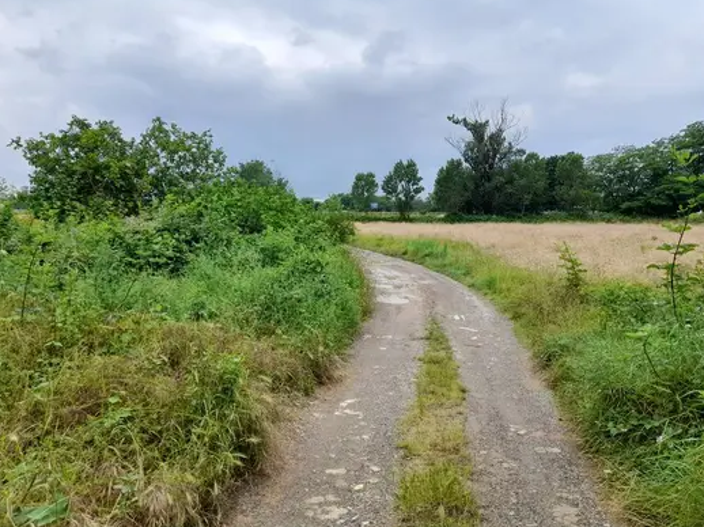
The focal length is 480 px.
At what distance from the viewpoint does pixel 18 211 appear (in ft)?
37.5

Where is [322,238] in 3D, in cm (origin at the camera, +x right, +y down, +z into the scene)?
(-78, -68, 1293)

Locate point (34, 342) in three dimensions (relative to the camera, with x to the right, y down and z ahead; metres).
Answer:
(-2.92, 0.73, 4.45)

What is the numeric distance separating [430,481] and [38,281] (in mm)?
4657

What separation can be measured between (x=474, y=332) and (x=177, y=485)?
6964mm

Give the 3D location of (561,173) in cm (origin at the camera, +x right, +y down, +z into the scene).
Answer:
(2553, -1101, 5876)

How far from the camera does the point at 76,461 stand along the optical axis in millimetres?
3262

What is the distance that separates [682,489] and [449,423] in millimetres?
2273

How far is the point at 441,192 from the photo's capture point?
58.2 m

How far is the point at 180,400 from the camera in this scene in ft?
13.2

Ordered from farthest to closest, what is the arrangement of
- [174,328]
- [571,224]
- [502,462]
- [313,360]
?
[571,224]
[313,360]
[174,328]
[502,462]

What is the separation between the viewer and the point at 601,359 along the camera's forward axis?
5.16 meters

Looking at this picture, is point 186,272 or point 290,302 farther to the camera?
point 186,272

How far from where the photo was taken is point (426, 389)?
6.13m

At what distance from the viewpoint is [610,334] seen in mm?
6096

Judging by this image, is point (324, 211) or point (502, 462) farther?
point (324, 211)

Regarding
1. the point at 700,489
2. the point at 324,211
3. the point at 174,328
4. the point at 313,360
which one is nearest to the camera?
the point at 700,489

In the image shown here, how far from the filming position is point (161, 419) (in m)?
3.84

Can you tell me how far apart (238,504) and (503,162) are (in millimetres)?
56144

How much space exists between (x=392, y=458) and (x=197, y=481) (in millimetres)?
1797

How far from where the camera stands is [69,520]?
8.97ft

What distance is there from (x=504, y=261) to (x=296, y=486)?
1369cm

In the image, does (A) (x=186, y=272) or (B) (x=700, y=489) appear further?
(A) (x=186, y=272)
